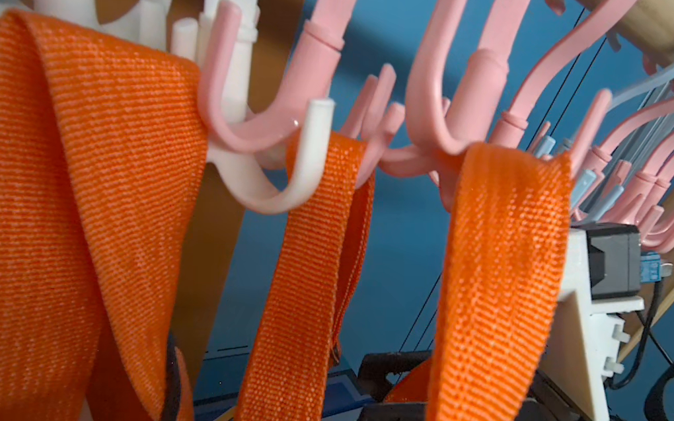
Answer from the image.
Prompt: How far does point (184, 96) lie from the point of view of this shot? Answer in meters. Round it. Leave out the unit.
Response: 0.12

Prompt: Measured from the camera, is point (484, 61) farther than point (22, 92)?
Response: yes

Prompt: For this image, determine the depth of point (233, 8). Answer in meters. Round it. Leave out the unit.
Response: 0.12

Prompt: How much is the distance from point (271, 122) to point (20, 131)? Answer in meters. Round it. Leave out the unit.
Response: 0.06

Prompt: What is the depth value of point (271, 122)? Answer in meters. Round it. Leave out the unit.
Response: 0.13

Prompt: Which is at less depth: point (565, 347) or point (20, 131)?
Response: point (20, 131)

